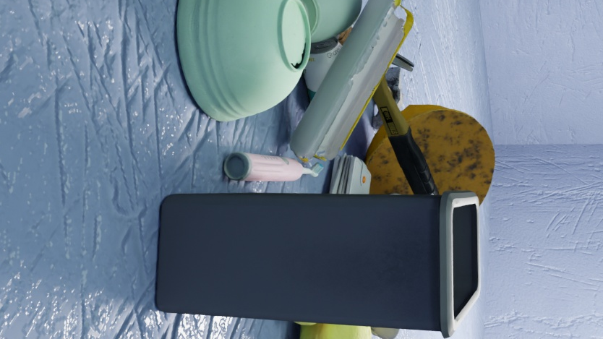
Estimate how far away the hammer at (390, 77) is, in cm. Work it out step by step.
Edge pixels: (347, 29), (379, 130)
True size parallel to the image plane ≈ 16.1 cm
Apparent size = sqrt((379 - 347)^2 + (130 - 29)^2) = 106 px
Focal length ≈ 660 px
Depth = focal length * true size / apparent size = 660 * 16.1 / 106 = 100.2 cm
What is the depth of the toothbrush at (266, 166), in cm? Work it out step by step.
Edge pixels: (223, 165), (319, 172)
True size parallel to the image plane ≈ 10.2 cm
Apparent size = sqrt((319 - 223)^2 + (172 - 165)^2) = 96 px
Depth = focal length * true size / apparent size = 660 * 10.2 / 96 = 70.1 cm
